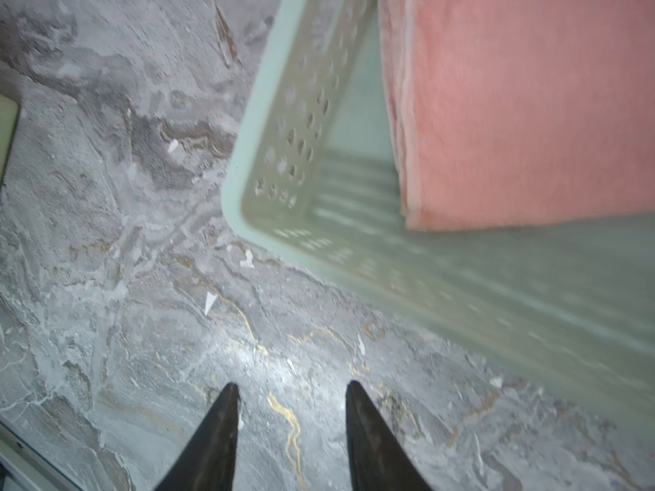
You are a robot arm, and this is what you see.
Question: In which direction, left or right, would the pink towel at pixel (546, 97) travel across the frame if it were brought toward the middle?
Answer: left

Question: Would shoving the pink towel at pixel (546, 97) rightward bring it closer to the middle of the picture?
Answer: no

